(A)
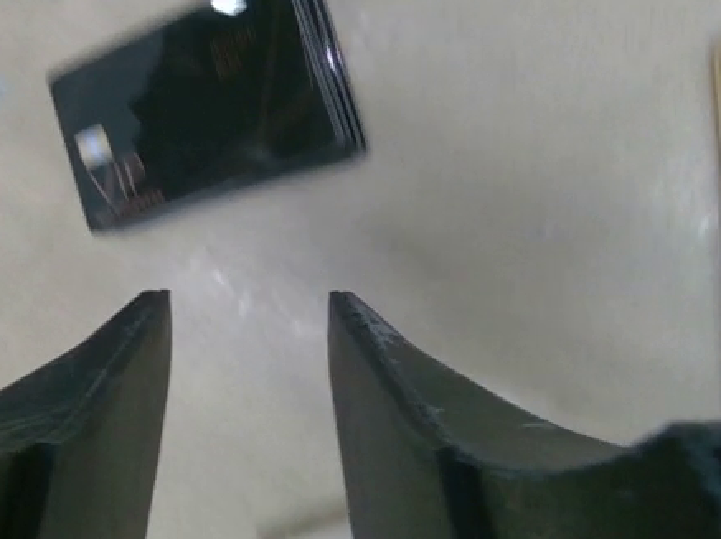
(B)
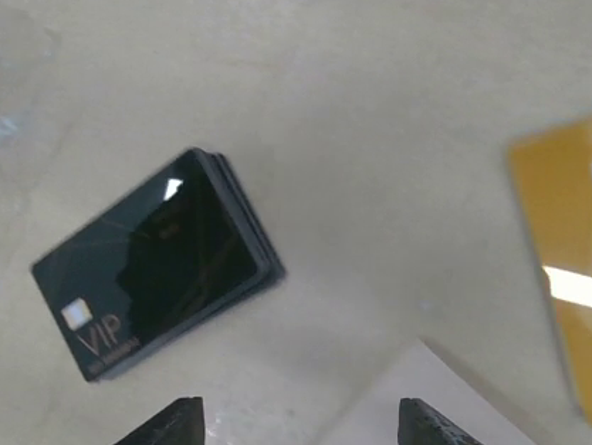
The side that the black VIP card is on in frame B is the left.
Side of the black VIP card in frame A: left.
